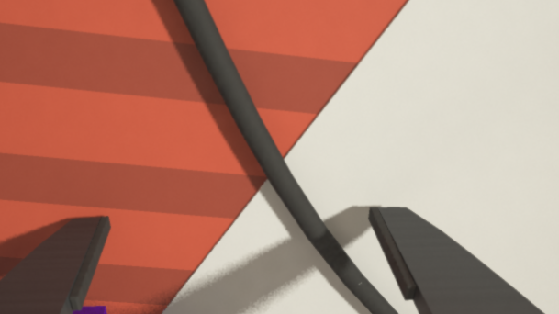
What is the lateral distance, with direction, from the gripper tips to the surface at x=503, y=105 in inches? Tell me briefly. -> Roughly 2.8 in right for the surface at x=503, y=105.
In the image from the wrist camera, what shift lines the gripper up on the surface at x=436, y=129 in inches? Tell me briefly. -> Translate 2.1 in right and 1.0 in up.
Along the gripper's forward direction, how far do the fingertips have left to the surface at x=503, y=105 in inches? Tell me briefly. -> Estimated 0.3 in.
